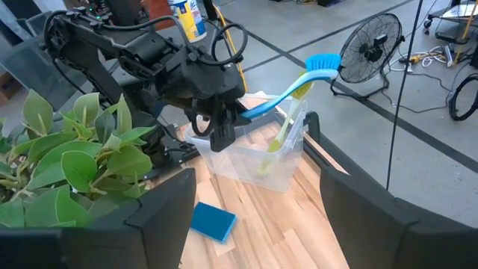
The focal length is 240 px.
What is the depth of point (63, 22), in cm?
43.4
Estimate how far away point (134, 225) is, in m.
0.058
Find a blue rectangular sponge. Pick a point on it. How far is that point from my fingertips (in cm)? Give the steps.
Where the fingertips would meet: at (260, 177), depth ≈ 10.9 cm
Blue rectangular sponge: at (213, 221), depth ≈ 53.1 cm
Ahead = object depth − fingertip depth = 53.1 − 10.9 = 42.2 cm
Right of the fingertips ≈ -6.3 cm
Down from the fingertips ≈ 16.9 cm
Total distance = √(ahead² + right² + down²) = √(42.2² + (-6.3)² + 16.9²) = 45.9 cm
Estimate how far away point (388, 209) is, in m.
0.066
